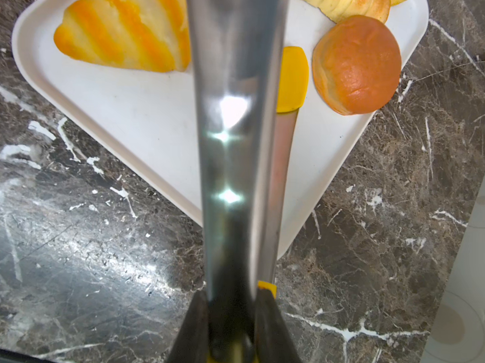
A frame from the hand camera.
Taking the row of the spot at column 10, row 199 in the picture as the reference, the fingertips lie below it.
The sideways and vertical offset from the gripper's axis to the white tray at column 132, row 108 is 84 millimetres left and 50 millimetres up.
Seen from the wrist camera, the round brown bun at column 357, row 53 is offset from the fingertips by 116 millimetres right.
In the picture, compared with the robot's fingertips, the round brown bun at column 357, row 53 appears higher.
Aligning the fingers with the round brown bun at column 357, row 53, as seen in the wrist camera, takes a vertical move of 87 millimetres up.
